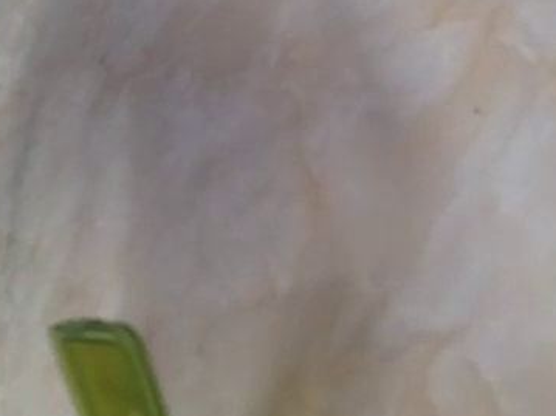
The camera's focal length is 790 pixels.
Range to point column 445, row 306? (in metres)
0.150 meters
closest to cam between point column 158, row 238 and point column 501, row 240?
point column 501, row 240
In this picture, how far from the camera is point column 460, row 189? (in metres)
0.160 meters
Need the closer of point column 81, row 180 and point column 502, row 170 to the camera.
point column 502, row 170
